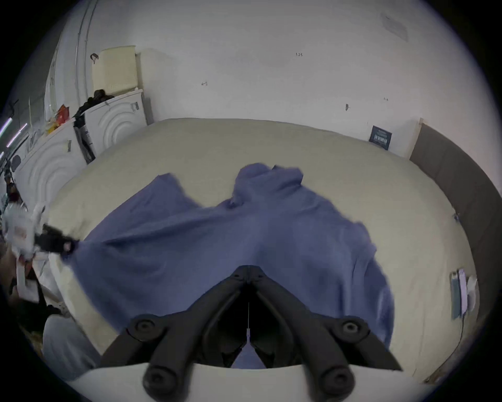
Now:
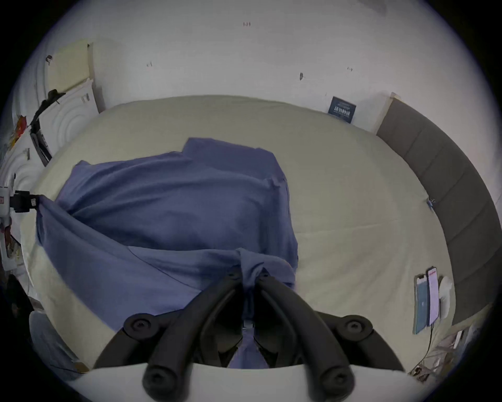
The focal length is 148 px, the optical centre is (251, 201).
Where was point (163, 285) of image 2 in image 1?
hidden
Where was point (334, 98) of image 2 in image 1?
[374, 127]
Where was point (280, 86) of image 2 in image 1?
[327, 116]
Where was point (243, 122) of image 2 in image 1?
[312, 152]
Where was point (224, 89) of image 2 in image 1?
[275, 116]
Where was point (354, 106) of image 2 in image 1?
[390, 134]
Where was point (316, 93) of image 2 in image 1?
[358, 122]
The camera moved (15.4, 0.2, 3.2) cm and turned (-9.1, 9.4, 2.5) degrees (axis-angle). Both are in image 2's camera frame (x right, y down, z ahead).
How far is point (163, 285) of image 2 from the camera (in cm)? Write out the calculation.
In image 1: hidden, so can't triangulate
Depth ≈ 14.1 cm
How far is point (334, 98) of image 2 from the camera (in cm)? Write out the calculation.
In image 1: (374, 127)
Lens distortion: too large to triangulate
Depth ≈ 66.4 cm
